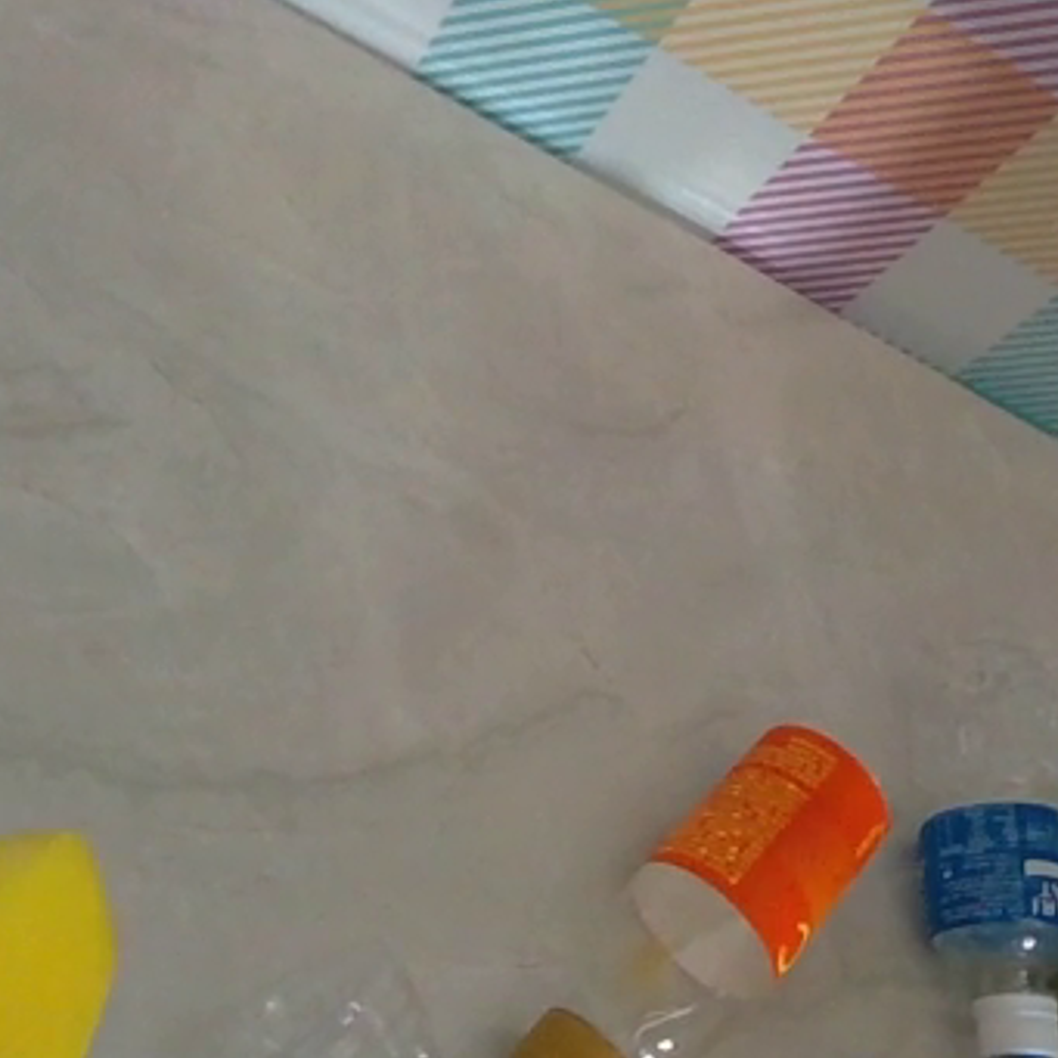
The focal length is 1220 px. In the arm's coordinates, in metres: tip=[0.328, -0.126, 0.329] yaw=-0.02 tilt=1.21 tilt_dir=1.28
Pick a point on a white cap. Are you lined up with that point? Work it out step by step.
White cap: pixel (1019, 1028)
Where the gripper would land if it went straight down: below the image
Error right in the image ≈ 0.318 m
Error up in the image ≈ 0.074 m
Image right, in the arm's axes = (cos(yaw), sin(yaw)) = (cos(-0.02), sin(-0.02)) = (1.000, -0.020)
Image up, in the arm's axes = (-sin(yaw), cos(yaw)) = (0.020, 1.000)
Move = error right × image right + error up × image up = 0.318 × (1.000, -0.020) + 0.074 × (0.020, 1.000) = (0.319, 0.068) m
New position = tip + move = (0.328, -0.126) + (0.319, 0.068) = (0.647, -0.058) m
Length of the move = √(0.319² + 0.068²) = 0.326 m
Lined up (within 0.02 m)? 0.326 ≥ 0.02, so no
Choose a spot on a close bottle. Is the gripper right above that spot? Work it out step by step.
Close bottle: pixel (730, 898)
Where the gripper would land if it went straight down: below the image
Error right in the image ≈ 0.177 m
Error up in the image ≈ 0.094 m
Image right, in the arm's axes = (cos(yaw), sin(yaw)) = (cos(-0.02), sin(-0.02)) = (1.000, -0.020)
Image up, in the arm's axes = (-sin(yaw), cos(yaw)) = (0.020, 1.000)
Move = error right × image right + error up × image up = 0.177 × (1.000, -0.020) + 0.094 × (0.020, 1.000) = (0.179, 0.090) m
New position = tip + move = (0.328, -0.126) + (0.179, 0.090) = (0.507, -0.036) m
Length of the move = √(0.179² + 0.090²) = 0.200 m
Lined up (within 0.02 m)? 0.200 ≥ 0.02, so no
